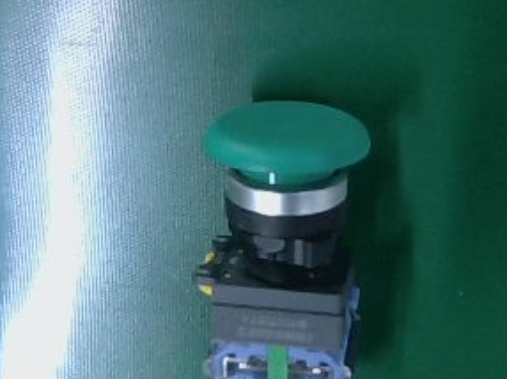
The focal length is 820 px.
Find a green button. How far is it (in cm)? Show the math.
Location: (282, 142)
Endpoints: (204, 144), (369, 144)
Span in the image = 369 − 204 = 165 px
Real span ≈ 3.9 cm
Depth = focal length × real span / span in the image = 820 × 3.9 / 165 = 19.4 cm
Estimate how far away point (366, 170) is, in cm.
21.1
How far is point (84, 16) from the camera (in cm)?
20.3
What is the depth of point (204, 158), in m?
0.21
